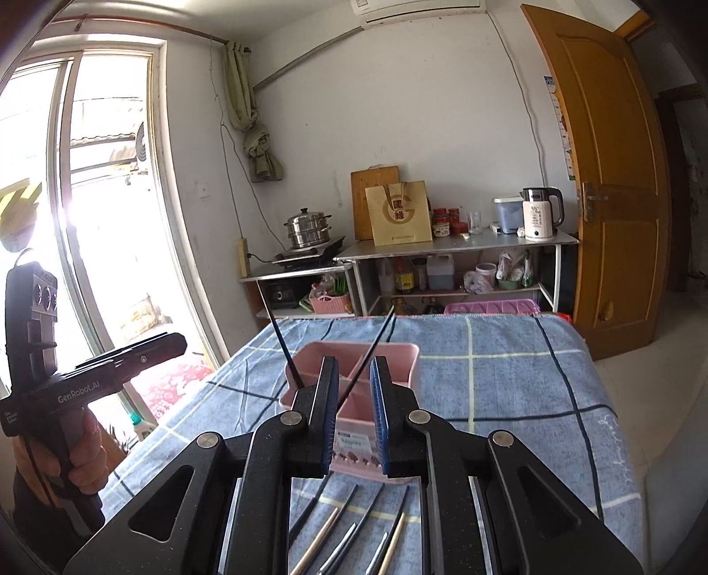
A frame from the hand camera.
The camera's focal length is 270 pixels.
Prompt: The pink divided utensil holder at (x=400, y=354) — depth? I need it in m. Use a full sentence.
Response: From the viewpoint of this photo, the pink divided utensil holder at (x=400, y=354) is 0.300 meters away.

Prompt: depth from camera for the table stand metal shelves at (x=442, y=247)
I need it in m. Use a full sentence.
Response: Looking through the camera, the table stand metal shelves at (x=442, y=247) are about 1.185 meters away.

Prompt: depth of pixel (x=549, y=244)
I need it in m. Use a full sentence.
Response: The distance from the camera to pixel (x=549, y=244) comes out to 0.927 meters.

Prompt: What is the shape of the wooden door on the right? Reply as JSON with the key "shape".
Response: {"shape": "rectangular"}

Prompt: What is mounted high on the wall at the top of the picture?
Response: An air conditioner

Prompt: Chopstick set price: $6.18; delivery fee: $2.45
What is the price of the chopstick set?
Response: The chopstick set costs $6.18.

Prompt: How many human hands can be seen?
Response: One hand

